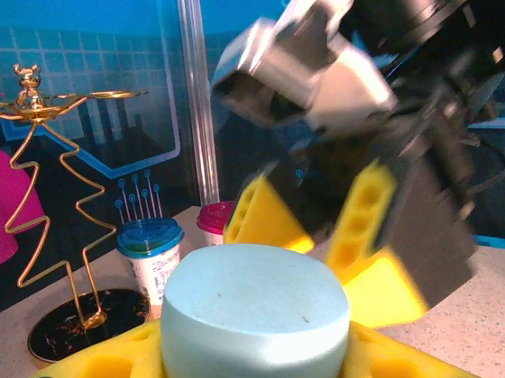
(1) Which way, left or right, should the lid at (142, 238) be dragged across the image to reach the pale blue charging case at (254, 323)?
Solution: right
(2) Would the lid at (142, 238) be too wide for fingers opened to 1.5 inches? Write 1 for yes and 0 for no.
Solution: 1
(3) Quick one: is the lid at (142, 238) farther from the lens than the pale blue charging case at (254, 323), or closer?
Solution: farther
